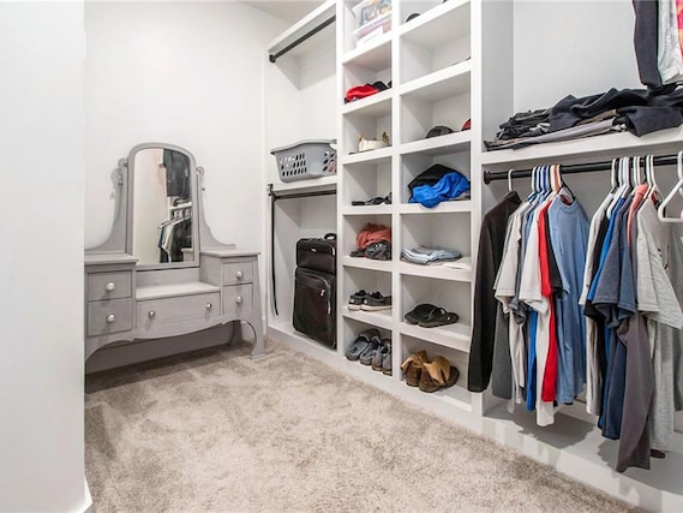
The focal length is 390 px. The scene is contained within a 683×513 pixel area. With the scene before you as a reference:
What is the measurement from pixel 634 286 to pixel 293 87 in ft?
10.2

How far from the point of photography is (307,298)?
9.36 feet

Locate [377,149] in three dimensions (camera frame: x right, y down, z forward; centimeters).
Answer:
(22, -65, 235)

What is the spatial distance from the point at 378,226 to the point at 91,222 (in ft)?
6.25

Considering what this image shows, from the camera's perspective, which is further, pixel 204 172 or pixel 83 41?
pixel 204 172

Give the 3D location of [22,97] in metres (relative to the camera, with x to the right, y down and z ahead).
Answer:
(-0.83, -0.41, 1.02)

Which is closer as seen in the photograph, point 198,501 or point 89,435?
point 198,501

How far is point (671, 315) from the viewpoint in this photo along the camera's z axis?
119cm

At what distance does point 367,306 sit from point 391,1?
180 centimetres

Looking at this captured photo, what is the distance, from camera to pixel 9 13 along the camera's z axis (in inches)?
38.8

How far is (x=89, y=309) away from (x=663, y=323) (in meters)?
2.56

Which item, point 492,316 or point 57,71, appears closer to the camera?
point 57,71

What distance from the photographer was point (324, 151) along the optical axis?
9.10ft

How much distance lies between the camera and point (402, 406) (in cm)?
208

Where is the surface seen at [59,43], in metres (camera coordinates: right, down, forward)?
(-0.77, -0.58, 1.07)

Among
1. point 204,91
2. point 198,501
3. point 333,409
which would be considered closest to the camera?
point 198,501

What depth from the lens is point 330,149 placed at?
2794 millimetres

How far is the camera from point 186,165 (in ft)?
9.55

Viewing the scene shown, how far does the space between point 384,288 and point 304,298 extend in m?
0.60

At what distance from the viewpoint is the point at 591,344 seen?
1.37 meters

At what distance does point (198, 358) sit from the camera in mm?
2838

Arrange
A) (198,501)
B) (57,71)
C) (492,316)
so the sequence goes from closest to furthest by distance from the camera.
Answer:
(57,71), (198,501), (492,316)

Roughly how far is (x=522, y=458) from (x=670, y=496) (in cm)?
48
